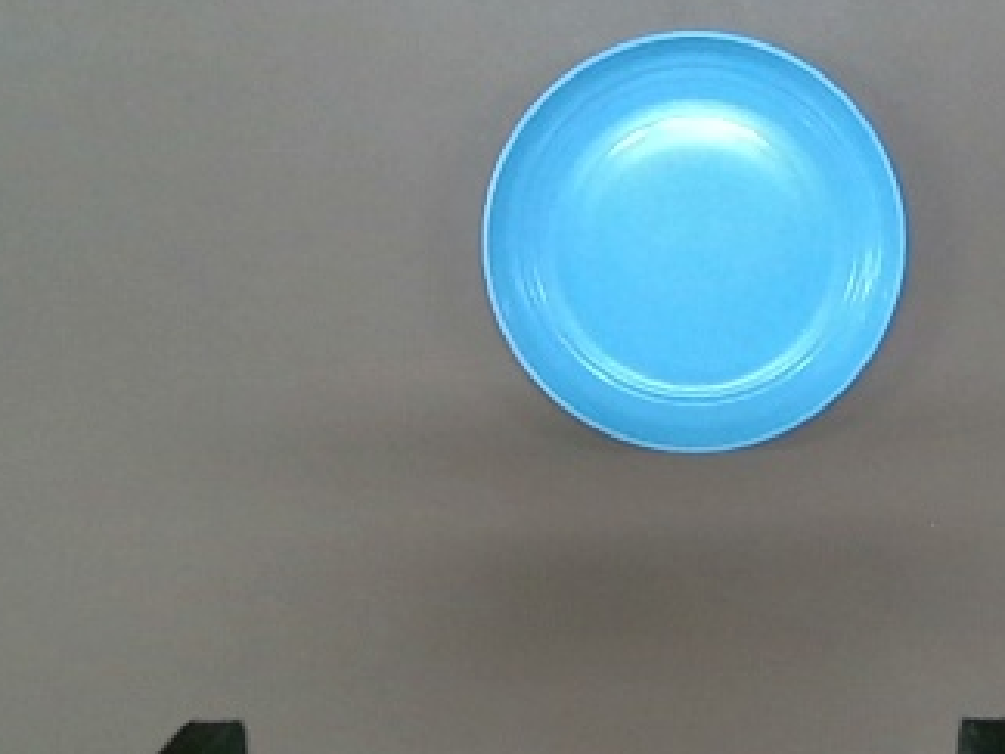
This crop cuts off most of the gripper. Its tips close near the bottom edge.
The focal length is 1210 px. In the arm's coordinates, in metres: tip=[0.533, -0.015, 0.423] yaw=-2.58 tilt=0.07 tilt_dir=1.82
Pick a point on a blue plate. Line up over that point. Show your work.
Blue plate: pixel (690, 231)
Spot straight below the gripper: (681, 283)
Offset right in the picture ≈ 0.004 m
Offset up in the picture ≈ 0.026 m
Picture right, in the arm's axes = (cos(yaw), sin(yaw)) = (cos(-2.58), sin(-2.58)) = (-0.846, -0.533)
Picture up, in the arm's axes = (-sin(yaw), cos(yaw)) = (0.533, -0.846)
Move = offset right × picture right + offset up × picture up = 0.004 × (-0.846, -0.533) + 0.026 × (0.533, -0.846) = (0.010, -0.024) m
Goal = tip + move = (0.533, -0.015) + (0.010, -0.024) = (0.543, -0.039) m
Distance to move = √(0.010² + (-0.024)²) = 0.026 m
Already lined up (within 0.02 m)? 0.026 ≥ 0.02, so no
